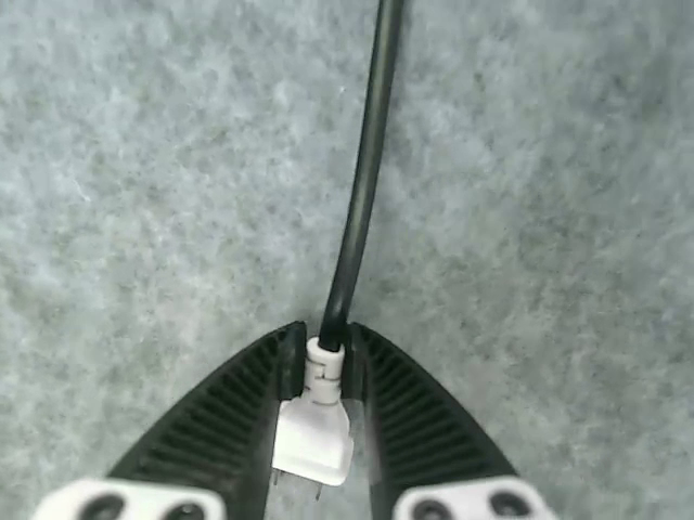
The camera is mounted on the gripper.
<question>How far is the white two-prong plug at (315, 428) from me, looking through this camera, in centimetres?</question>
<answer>12.3 centimetres</answer>
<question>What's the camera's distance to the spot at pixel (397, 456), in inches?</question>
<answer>3.4 inches</answer>
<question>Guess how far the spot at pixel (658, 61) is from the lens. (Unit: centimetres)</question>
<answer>12.1 centimetres</answer>
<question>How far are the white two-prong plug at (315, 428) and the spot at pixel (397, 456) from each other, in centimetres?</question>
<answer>4.1 centimetres</answer>
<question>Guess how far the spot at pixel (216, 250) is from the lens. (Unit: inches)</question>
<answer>4.8 inches</answer>
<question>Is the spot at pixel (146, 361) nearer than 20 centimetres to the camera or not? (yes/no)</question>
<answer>Yes</answer>
